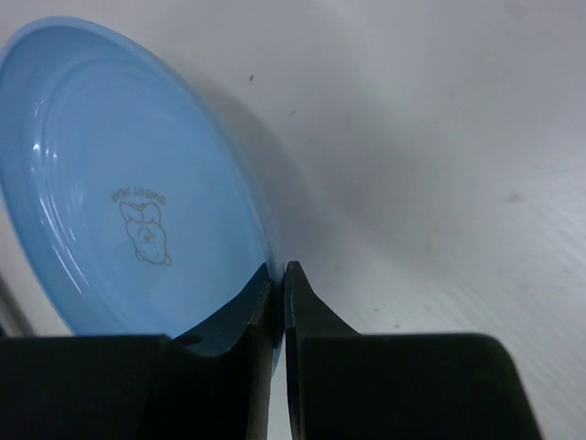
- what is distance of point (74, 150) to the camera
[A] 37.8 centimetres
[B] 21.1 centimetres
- [B]
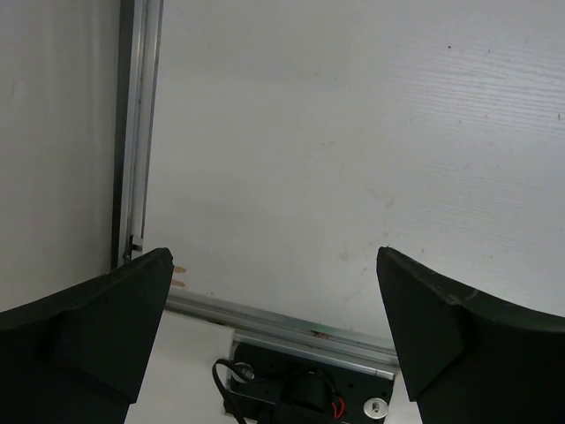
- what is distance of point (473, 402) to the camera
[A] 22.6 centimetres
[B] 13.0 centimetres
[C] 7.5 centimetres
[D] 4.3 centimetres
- [C]
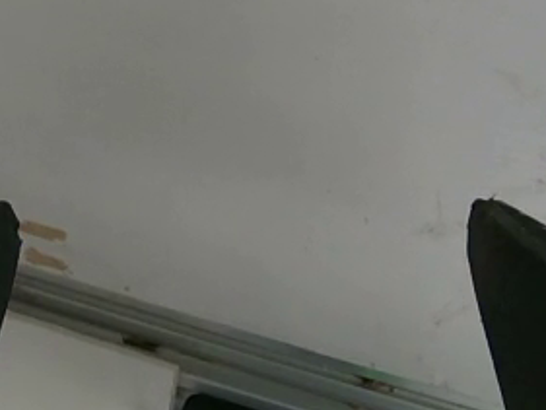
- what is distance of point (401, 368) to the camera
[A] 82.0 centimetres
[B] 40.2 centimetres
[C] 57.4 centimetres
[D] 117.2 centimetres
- [B]
